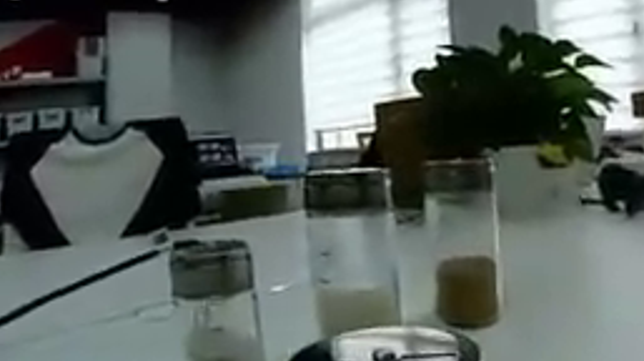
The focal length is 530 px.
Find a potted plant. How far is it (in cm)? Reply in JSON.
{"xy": [522, 99], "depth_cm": 94.7}
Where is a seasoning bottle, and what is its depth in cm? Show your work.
Location: (462, 209)
Edge pixels: (434, 246), (496, 241)
Apparent size = √((496 − 434)² + (246 − 241)²) = 62 px
True size ≈ 4.7 cm
Depth = focal length × true size / apparent size = 530 × 4.7 / 62 = 40.2 cm
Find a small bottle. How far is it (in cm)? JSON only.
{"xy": [211, 272], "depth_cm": 25.5}
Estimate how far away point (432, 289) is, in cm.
50.5
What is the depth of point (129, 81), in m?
4.545
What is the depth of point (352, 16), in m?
3.875
